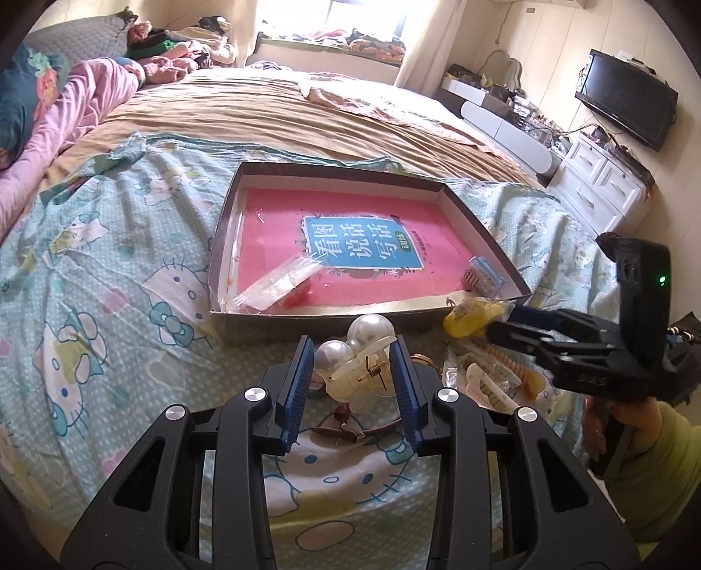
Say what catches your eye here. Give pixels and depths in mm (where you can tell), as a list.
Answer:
- shallow dark box (351, 313)
- brown band (351, 432)
- bag (471, 313): 194 mm
- white clip (486, 386): 175 mm

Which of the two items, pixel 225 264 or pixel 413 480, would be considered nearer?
pixel 413 480

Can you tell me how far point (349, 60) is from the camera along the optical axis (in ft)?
6.640

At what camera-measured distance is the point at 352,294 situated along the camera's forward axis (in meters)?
0.237

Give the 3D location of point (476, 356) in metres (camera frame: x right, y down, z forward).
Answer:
(0.102, 0.061, 0.194)

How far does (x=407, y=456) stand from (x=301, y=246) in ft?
0.679

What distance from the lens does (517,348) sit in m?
0.160

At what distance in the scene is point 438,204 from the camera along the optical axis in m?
0.396

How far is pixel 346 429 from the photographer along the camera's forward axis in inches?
6.03

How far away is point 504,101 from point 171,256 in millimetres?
2642

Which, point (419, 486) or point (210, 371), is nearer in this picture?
point (419, 486)

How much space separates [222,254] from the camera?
207 mm

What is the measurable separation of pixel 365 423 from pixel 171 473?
0.463 feet

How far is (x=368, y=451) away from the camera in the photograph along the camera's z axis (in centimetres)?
14.6

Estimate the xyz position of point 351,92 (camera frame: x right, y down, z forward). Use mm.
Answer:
(7, -792, 943)

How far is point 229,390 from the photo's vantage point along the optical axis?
0.510 ft

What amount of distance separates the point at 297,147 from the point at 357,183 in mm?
179

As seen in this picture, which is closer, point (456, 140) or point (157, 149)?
point (157, 149)
